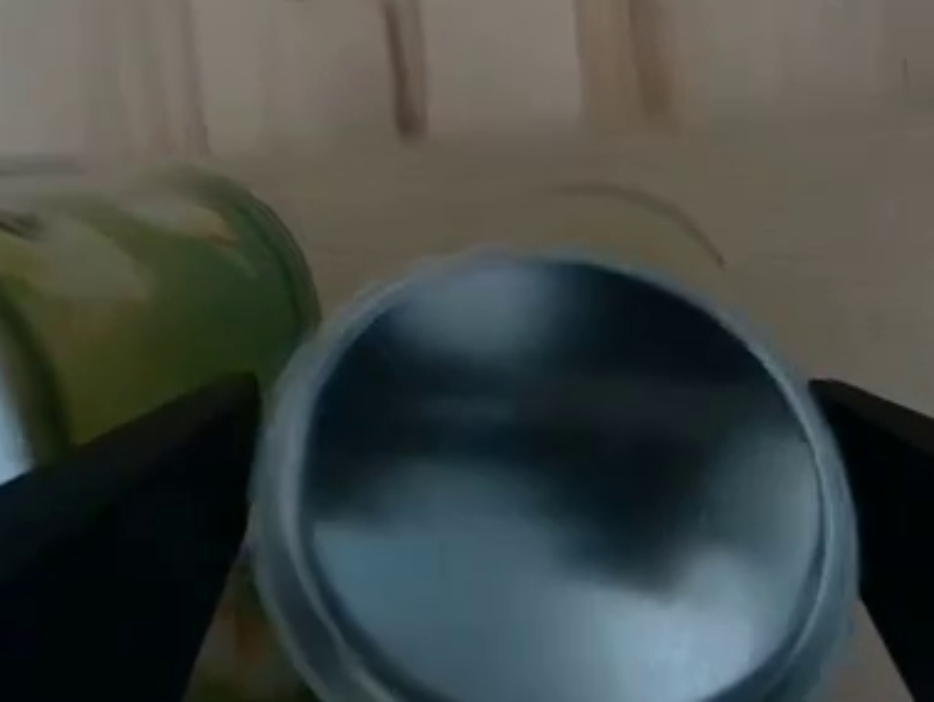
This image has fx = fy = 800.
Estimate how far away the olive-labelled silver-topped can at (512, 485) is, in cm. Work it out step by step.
Physical size ≈ 6.4 cm
Endpoints: (255, 485), (846, 485)
Size in pixels = 846 - 255 = 591 px
Depth = focal length · physical size / size in pixels = 800 · 6.4 / 591 = 8.7 cm
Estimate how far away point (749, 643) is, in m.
0.085
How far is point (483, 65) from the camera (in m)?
0.224
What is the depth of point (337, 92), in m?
0.233
